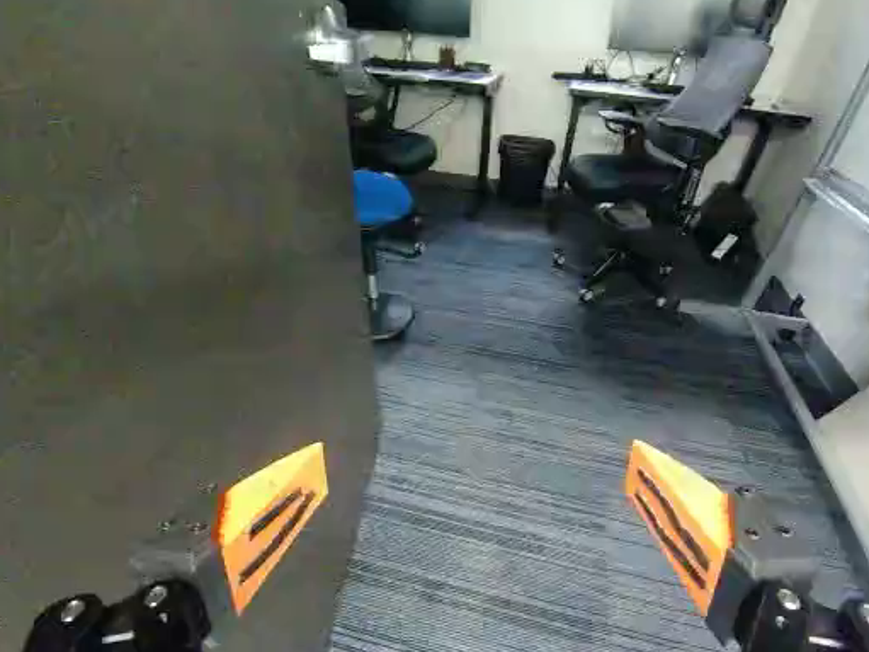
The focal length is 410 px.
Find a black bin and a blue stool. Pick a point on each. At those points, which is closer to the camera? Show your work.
Black bin: pixel (524, 167), depth ~ 273.8 cm
Blue stool: pixel (380, 201), depth ~ 129.7 cm
Depths: 129.7 < 273.8
Closer to the camera: blue stool
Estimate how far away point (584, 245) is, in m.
2.426
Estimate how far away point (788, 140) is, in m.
2.194
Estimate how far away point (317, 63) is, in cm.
55.2
